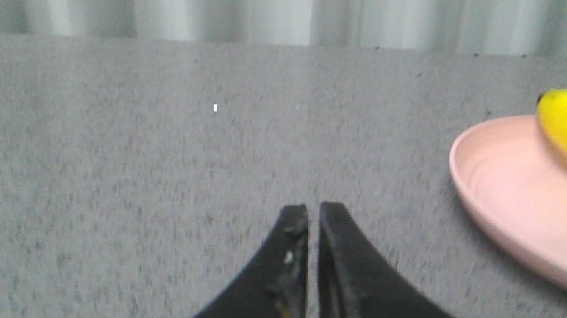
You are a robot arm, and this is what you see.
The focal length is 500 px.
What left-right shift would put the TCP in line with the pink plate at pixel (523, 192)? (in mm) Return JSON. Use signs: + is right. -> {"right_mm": 149}
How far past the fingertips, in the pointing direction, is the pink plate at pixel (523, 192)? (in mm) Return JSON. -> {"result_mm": 211}
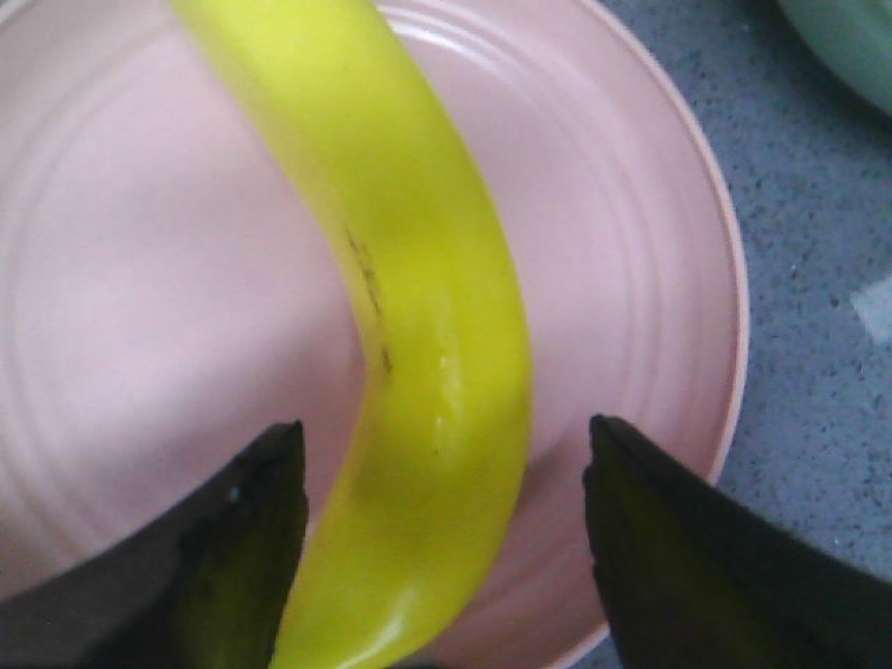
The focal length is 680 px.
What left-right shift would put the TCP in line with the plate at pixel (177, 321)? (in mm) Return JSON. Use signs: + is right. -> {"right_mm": -66}
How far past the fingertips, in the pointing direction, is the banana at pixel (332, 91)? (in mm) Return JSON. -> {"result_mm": 45}
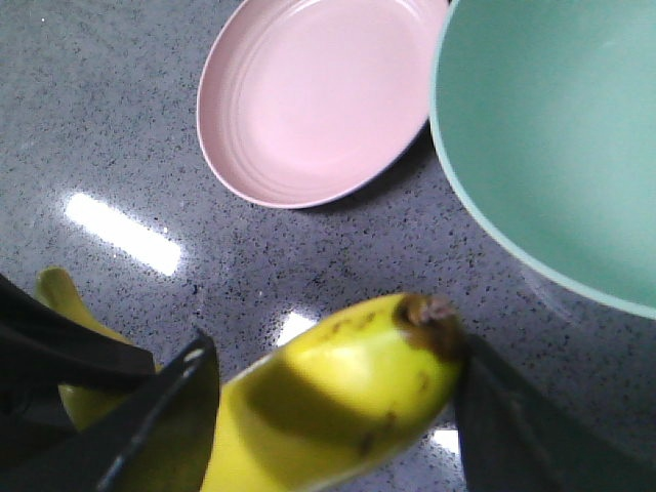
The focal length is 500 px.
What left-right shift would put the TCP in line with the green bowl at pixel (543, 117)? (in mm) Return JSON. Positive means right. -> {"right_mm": 108}
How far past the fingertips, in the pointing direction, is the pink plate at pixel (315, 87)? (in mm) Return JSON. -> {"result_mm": 278}
